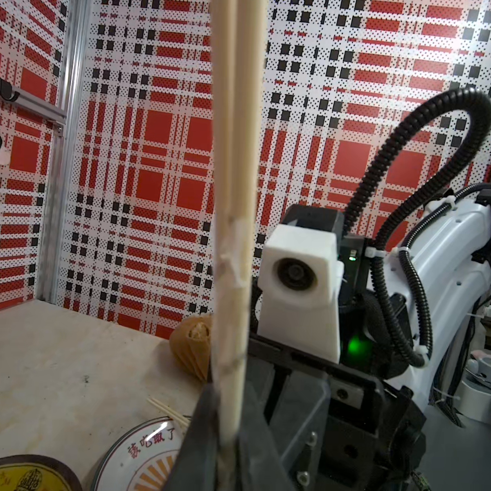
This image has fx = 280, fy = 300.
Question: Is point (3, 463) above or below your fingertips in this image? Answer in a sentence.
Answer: Point (3, 463) appears below the fingertips in the image.

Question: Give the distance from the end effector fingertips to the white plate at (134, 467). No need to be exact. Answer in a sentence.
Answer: From the fingertips, the distance to the white plate at (134, 467) comes to 327 mm.

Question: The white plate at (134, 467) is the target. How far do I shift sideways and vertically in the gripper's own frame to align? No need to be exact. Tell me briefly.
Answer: Shift 108 mm to the left and 286 mm down.

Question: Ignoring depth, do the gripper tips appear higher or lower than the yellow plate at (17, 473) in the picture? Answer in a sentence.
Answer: In the picture, the gripper tips appear higher than the yellow plate at (17, 473).

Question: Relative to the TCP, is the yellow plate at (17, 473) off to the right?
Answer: no

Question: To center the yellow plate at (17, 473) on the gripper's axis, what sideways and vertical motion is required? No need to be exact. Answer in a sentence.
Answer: Move the gripper 222 mm to the left and 251 mm down.

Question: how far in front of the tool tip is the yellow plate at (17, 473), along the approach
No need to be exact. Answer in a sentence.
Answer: The gripper's remaining advance to be level with the yellow plate at (17, 473) is 97 mm.

